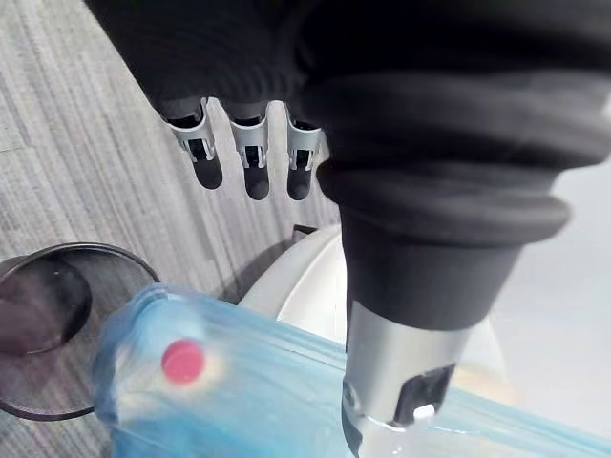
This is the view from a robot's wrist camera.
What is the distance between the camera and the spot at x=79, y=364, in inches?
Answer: 20.8
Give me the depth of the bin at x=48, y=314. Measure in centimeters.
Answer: 51.1
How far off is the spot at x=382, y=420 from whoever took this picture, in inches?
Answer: 3.5
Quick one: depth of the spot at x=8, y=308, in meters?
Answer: 0.469
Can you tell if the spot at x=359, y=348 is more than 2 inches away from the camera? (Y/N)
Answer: Y
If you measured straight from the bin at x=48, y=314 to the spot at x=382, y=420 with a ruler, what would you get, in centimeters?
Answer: 65.3
